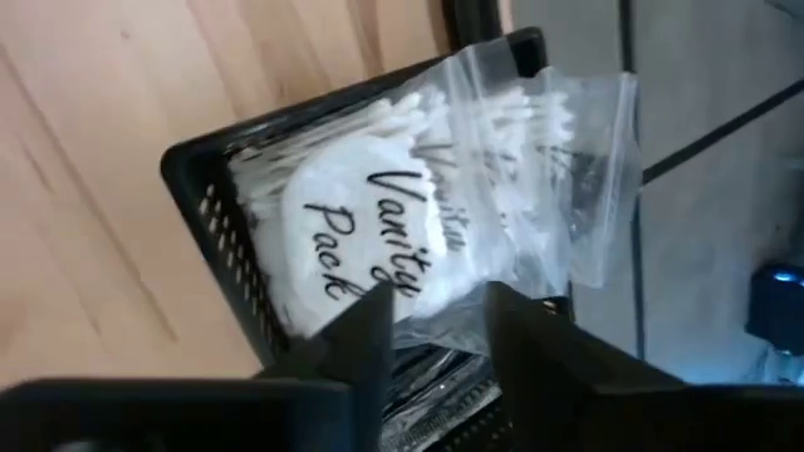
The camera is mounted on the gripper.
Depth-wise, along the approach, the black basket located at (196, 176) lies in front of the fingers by 2 centimetres.
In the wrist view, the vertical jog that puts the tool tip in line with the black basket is 3 centimetres up.
